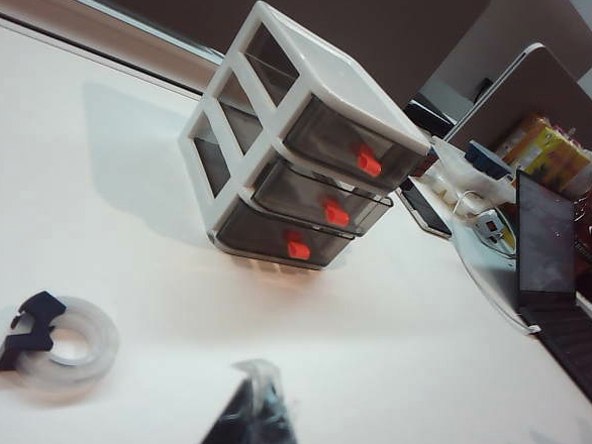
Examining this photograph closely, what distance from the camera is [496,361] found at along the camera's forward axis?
54.5 centimetres

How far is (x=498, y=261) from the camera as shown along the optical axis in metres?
0.860

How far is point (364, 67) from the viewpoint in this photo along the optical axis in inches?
31.92

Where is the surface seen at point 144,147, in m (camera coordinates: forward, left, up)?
(0.429, 0.140, 0.069)

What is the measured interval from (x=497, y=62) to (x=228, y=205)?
122.9cm

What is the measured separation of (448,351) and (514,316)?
0.261 m

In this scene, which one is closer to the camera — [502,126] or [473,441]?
[473,441]

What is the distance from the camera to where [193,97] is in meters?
0.581

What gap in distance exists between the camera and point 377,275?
52.4cm

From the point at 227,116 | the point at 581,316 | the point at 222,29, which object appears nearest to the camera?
the point at 227,116

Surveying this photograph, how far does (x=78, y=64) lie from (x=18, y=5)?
0.098m

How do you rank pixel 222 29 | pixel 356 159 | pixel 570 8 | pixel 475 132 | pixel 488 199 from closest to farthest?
1. pixel 356 159
2. pixel 222 29
3. pixel 488 199
4. pixel 475 132
5. pixel 570 8

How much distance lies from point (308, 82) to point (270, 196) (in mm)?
89

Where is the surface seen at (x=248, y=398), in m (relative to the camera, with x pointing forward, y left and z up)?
(0.290, 0.030, -0.110)

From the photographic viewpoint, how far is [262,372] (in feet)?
1.023

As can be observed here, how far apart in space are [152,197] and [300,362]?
180 mm

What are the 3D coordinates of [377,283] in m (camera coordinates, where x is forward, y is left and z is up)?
(0.511, -0.091, -0.068)

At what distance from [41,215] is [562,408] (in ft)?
1.965

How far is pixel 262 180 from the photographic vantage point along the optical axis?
1.146 ft

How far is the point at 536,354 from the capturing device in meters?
0.641

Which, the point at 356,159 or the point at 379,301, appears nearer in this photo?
the point at 356,159

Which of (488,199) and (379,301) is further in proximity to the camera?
(488,199)

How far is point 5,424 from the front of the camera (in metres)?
0.202
